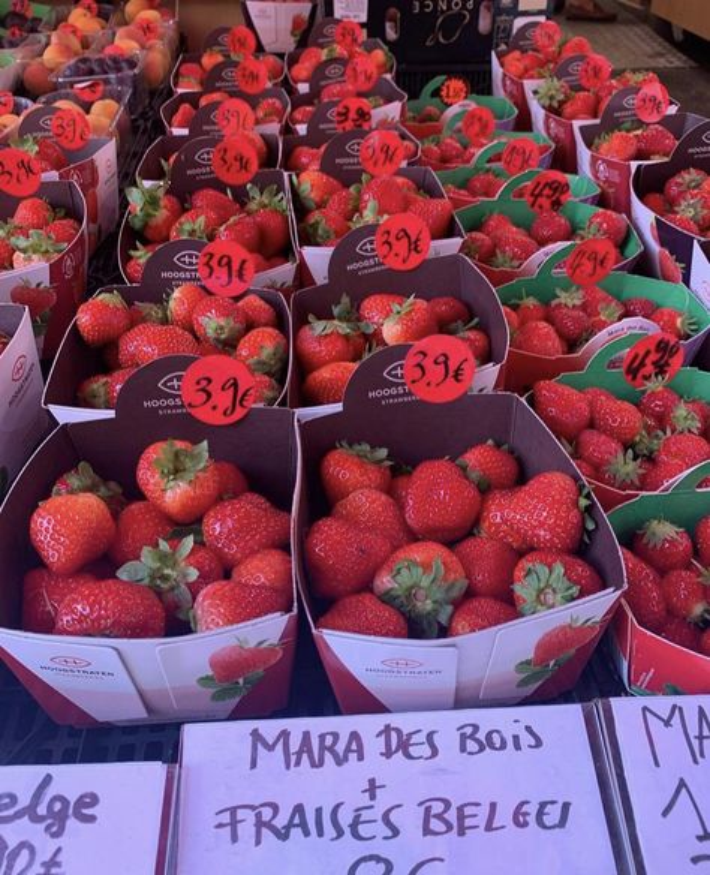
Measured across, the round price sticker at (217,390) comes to 3.5 cm.
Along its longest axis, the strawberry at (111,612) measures 4.5 cm.
